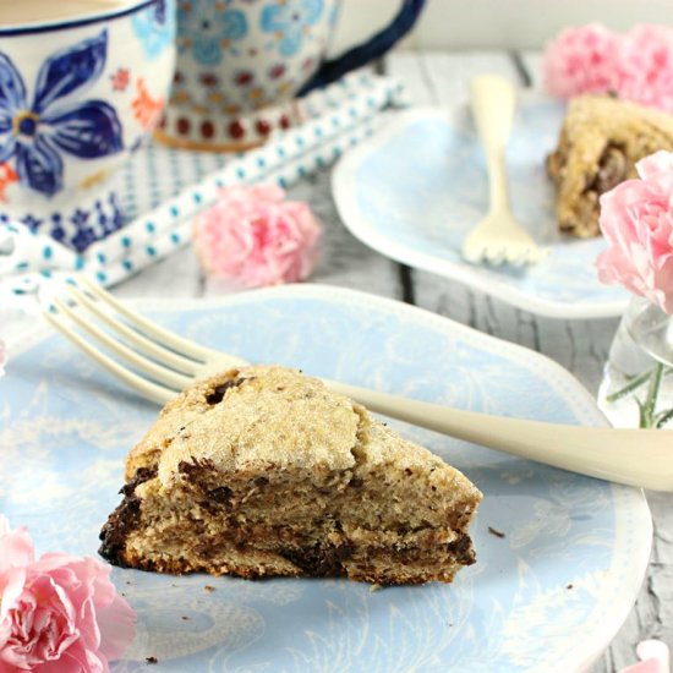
the pink carnation flower at (x=257, y=237) how wide 5.5 cm
How wide is the fork handle at (x=493, y=129) from the gripper's point of view? 1.6 cm
How much distance separates the camera from the fork handle at (x=493, y=129)? 80.3 cm
